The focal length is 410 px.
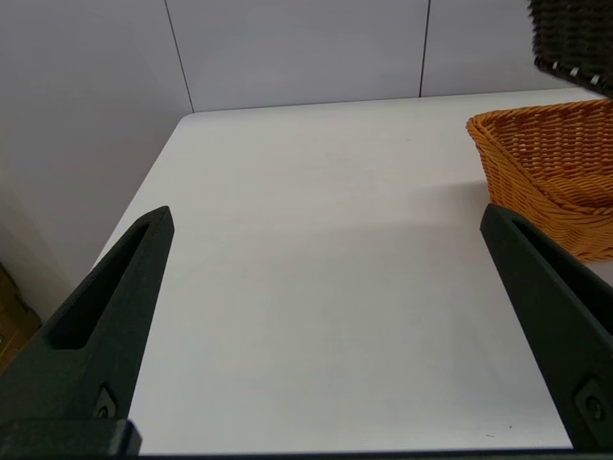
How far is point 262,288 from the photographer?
0.388 meters

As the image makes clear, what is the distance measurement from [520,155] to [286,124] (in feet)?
1.116

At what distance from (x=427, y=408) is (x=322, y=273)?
0.155m

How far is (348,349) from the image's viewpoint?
1.090 ft

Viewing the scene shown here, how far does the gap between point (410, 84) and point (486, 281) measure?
41.4 cm

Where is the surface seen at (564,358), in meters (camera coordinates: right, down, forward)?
(0.053, 0.027, 0.085)

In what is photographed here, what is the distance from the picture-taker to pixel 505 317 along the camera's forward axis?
1.138 ft

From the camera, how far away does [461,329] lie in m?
0.340

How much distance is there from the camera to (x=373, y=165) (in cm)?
54.1

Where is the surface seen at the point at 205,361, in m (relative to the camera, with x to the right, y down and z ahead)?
(-0.082, 0.107, 0.331)

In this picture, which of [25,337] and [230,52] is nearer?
[230,52]

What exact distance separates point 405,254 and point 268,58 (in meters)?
0.411

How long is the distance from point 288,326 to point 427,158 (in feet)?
1.036

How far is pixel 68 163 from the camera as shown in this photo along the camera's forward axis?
2.594 ft

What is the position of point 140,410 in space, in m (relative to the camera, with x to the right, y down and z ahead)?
(-0.123, 0.134, 0.301)

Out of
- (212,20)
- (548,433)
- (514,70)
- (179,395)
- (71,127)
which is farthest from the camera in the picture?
(71,127)

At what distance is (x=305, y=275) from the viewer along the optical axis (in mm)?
399

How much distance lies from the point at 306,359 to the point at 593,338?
0.886 ft

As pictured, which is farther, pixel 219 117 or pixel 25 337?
pixel 25 337

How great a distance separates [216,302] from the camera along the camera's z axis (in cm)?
37.9

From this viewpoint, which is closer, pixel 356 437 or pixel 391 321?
pixel 356 437

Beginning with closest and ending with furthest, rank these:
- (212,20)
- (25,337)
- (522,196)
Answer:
1. (522,196)
2. (212,20)
3. (25,337)

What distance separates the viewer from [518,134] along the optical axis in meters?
0.454
